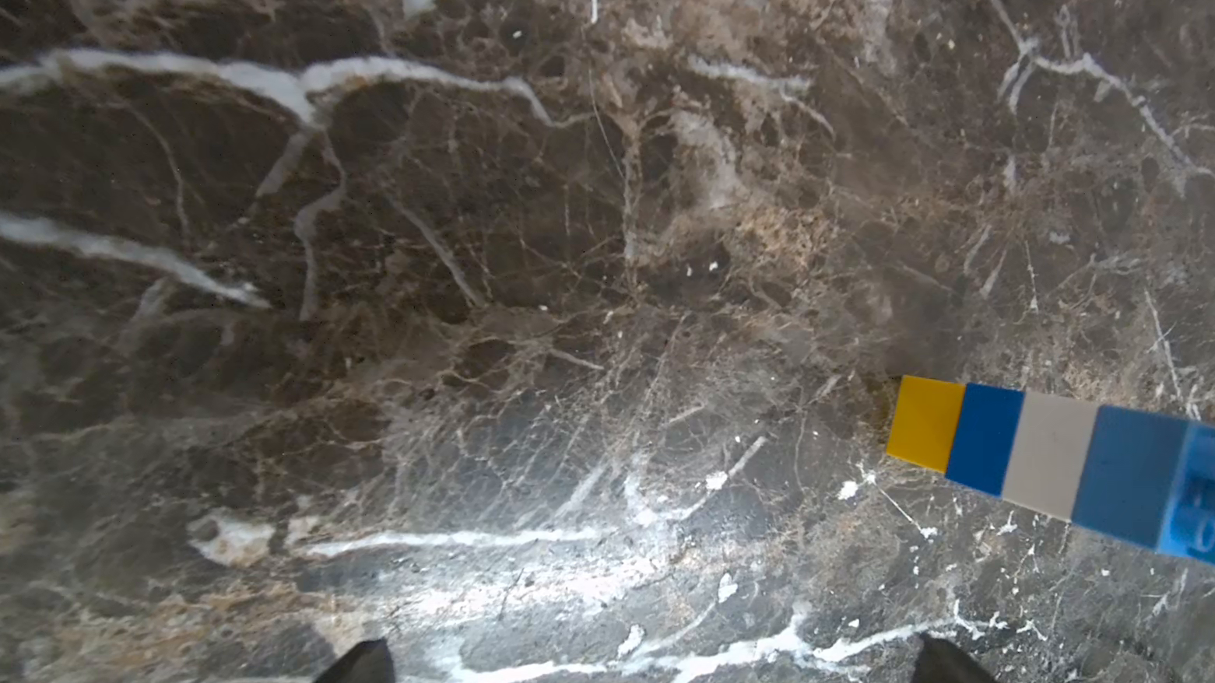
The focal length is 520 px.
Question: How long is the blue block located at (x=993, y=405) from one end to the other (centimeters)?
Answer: 3.1 cm

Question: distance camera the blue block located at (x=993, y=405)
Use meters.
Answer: 0.168 m

